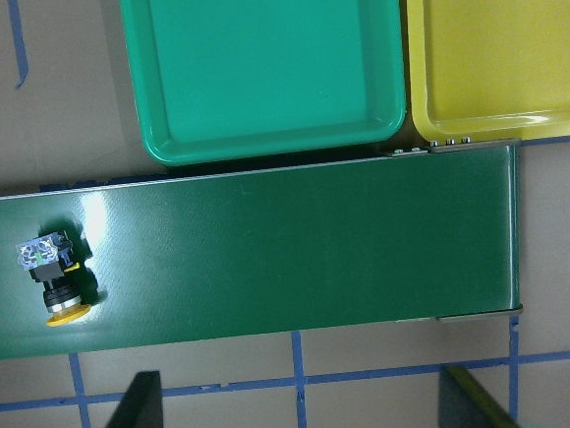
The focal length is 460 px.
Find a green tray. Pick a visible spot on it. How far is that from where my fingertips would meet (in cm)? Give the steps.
Where the fingertips would meet: pixel (296, 378), depth ≈ 16.0 cm
Green tray: pixel (252, 66), depth ≈ 44.8 cm
Ahead = object depth - fingertip depth = 44.8 - 16.0 = 28.8 cm
Right of the fingertips ≈ -2.3 cm
Down from the fingertips ≈ -20.2 cm
Total distance = sqrt(ahead^2 + right^2 + down^2) = sqrt(28.8^2 + (-2.3)^2 + (-20.2)^2) = 35.3 cm
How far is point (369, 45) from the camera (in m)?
0.443
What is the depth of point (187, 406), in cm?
51.4
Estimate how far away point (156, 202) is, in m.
0.405
